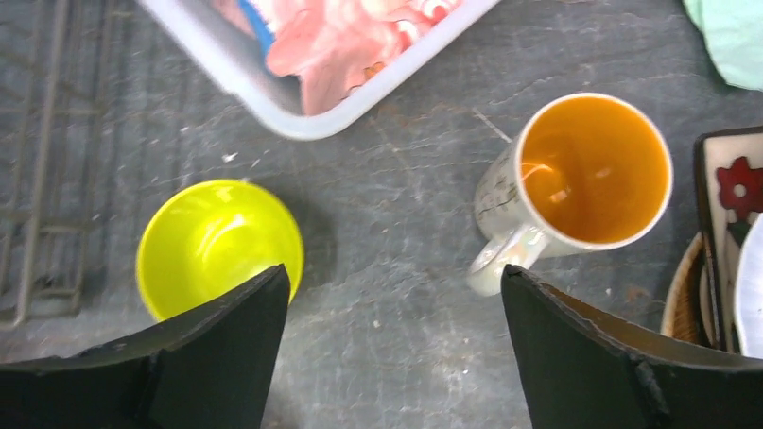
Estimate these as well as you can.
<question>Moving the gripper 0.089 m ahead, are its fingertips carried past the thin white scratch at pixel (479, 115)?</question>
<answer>nope</answer>
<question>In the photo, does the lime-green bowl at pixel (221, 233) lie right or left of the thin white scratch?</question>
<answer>left</answer>
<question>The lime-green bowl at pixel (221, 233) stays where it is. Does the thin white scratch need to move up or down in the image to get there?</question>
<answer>down</answer>
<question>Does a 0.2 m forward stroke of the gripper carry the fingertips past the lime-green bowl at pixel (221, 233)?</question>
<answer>yep</answer>
